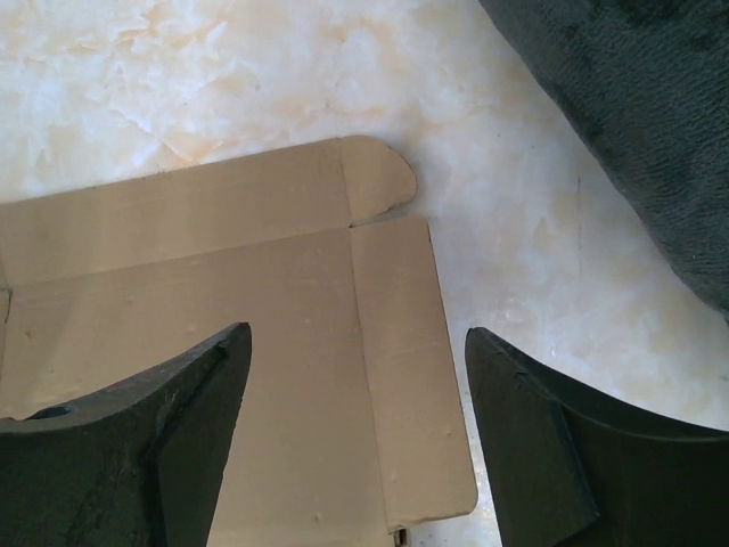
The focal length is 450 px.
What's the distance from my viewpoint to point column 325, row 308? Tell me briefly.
The scene depth at point column 325, row 308 is 29.0 centimeters.
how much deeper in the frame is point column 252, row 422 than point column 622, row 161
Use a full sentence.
Along the optical axis, point column 252, row 422 is offset behind point column 622, row 161 by 8.4 centimeters.
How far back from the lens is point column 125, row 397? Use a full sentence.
The estimated depth of point column 125, row 397 from the camera is 8.4 centimeters.
